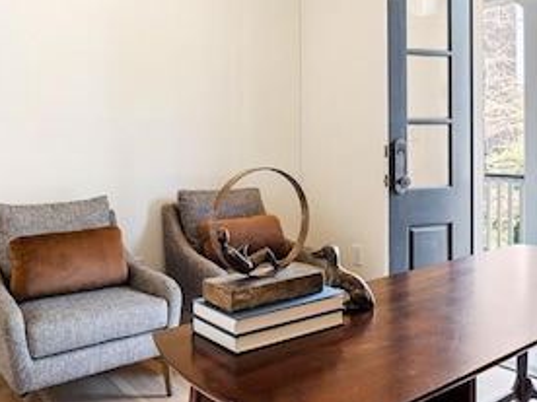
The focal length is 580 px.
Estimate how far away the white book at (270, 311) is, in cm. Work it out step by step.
Endpoints: (193, 314), (346, 299)
Actual span ≈ 30.9 cm
Span in the image = √((346 - 193)² + (314 - 299)²) = 154 px
Depth = focal length · actual span / span in the image = 580 · 30.9 / 154 = 116.4 cm
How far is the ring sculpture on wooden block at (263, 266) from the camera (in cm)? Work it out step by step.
Endpoints: (261, 166), (261, 307)
Actual span ≈ 29.5 cm
Span in the image = 307 - 166 = 141 px
Depth = focal length · actual span / span in the image = 580 · 29.5 / 141 = 121.3 cm
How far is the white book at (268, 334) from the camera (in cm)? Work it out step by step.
Endpoints: (193, 330), (344, 323)
Actual span ≈ 30.4 cm
Span in the image = √((344 - 193)² + (330 - 323)²) = 151 px
Depth = focal length · actual span / span in the image = 580 · 30.4 / 151 = 116.8 cm
